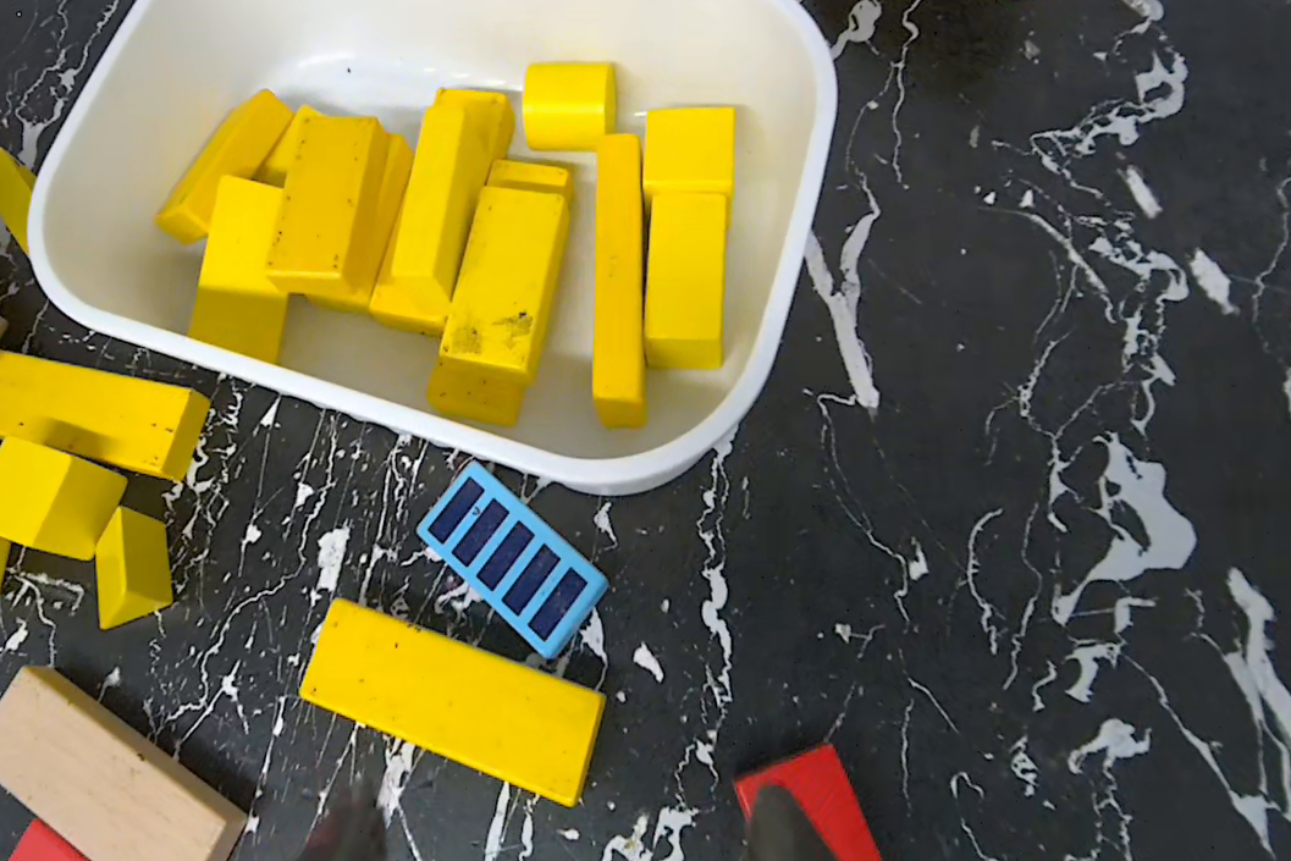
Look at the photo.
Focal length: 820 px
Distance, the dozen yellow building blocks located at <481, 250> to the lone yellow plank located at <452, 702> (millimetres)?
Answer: Approx. 133 mm.
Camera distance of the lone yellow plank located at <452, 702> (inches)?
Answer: Approx. 9.7 in.
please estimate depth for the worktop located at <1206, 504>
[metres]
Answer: Approx. 0.247 m.
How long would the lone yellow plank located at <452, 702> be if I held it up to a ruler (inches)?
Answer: Approx. 3.5 in.
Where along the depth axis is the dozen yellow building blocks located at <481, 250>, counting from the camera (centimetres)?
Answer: Approx. 27.7 cm.
